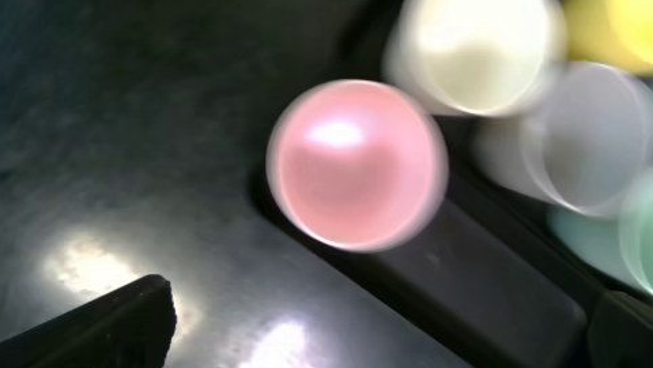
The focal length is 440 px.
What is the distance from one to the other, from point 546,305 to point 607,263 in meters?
0.076

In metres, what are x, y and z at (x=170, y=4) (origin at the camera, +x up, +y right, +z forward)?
(0.108, -0.093, 0.270)

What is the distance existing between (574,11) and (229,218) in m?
0.238

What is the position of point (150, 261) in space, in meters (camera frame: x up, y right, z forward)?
(-0.046, -0.104, 0.271)

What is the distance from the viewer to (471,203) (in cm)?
28.9

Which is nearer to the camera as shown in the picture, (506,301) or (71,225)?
(71,225)

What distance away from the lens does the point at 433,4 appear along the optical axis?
0.203 m

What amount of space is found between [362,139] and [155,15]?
0.154 m

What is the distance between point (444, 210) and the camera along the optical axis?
11.52 inches

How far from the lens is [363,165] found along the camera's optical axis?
216 millimetres

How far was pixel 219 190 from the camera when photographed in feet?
0.903

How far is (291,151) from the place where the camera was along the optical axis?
0.656 ft

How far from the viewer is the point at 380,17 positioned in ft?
0.940

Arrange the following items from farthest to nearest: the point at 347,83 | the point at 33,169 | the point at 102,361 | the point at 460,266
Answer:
the point at 460,266 > the point at 33,169 > the point at 347,83 > the point at 102,361

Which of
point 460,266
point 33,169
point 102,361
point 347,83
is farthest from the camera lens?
point 460,266

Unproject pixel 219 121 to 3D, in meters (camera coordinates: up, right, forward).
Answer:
(0.038, -0.065, 0.275)

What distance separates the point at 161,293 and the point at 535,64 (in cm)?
19.4

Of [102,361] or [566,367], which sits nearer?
[102,361]

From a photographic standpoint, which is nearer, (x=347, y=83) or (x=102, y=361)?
(x=102, y=361)

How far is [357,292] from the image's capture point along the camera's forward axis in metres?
0.287

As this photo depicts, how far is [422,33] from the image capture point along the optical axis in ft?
0.669

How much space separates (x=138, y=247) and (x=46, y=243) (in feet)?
0.160

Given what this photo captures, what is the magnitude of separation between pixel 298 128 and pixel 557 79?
12.9 cm
